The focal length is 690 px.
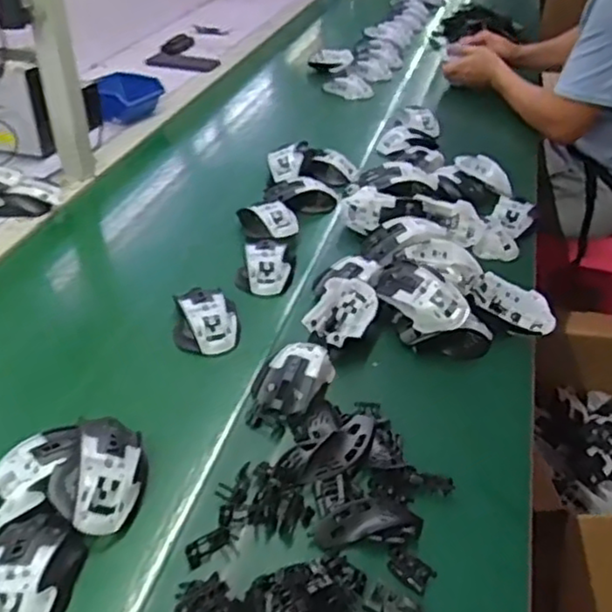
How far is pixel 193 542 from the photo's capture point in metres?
0.581

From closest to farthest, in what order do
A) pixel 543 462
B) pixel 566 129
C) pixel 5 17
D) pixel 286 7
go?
pixel 5 17
pixel 543 462
pixel 566 129
pixel 286 7

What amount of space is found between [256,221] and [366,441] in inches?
15.81

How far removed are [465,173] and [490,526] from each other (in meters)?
0.645

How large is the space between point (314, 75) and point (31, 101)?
667mm

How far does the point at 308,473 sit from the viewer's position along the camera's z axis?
2.092 ft

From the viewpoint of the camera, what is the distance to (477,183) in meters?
1.085

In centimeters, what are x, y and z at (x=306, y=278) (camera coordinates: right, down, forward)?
(0.3, -3.6, 90.6)

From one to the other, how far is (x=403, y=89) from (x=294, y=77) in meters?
0.245

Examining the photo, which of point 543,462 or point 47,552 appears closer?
point 47,552

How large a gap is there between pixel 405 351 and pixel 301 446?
0.645ft

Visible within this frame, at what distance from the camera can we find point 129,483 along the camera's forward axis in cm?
61.5

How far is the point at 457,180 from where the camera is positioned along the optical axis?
1096 millimetres

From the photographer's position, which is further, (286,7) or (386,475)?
(286,7)

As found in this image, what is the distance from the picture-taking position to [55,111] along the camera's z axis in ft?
3.422

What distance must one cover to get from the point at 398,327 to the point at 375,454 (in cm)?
19.7

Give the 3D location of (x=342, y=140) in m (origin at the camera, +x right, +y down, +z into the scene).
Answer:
(0.088, -0.380, 1.596)

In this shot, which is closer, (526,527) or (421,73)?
(526,527)

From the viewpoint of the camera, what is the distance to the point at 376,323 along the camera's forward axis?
830mm

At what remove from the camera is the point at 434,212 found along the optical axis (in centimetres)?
99.6

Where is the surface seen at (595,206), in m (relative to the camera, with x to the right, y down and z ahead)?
(0.600, -0.205, 1.398)

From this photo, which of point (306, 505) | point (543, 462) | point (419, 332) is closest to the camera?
point (306, 505)

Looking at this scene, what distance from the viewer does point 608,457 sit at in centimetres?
111.8
